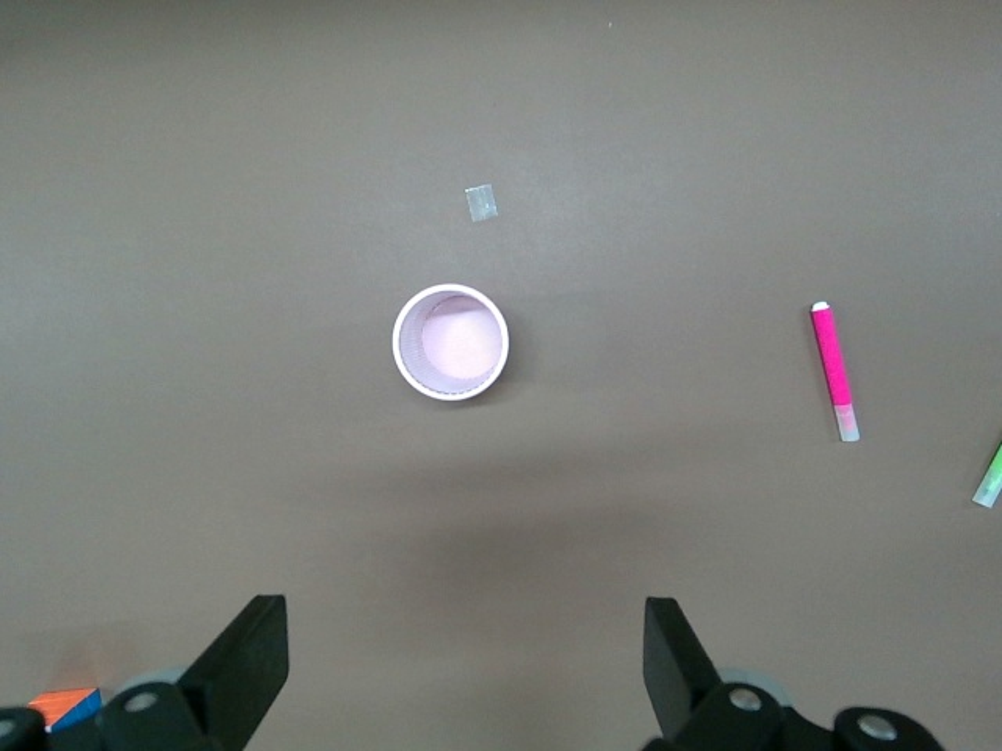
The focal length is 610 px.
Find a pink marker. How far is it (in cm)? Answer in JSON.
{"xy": [822, 316], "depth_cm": 54.3}
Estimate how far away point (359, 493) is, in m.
0.584
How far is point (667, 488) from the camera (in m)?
0.574
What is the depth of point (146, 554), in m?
0.598
